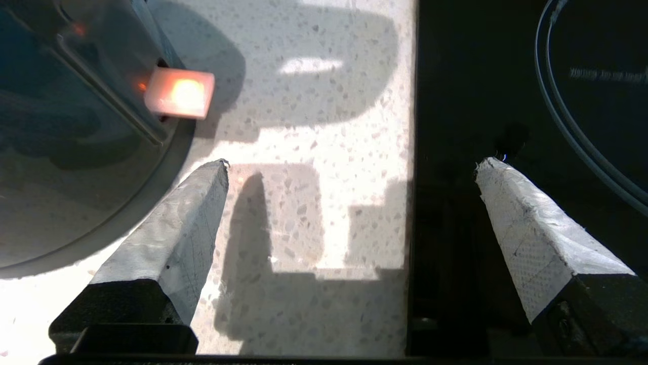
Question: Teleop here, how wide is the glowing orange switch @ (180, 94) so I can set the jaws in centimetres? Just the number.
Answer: 2.5

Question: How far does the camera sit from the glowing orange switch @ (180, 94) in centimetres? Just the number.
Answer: 12.2

